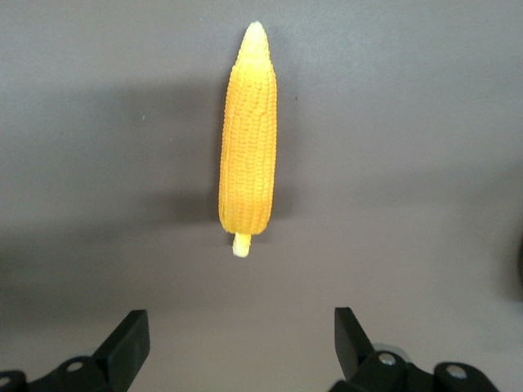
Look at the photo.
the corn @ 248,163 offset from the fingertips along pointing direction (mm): 105
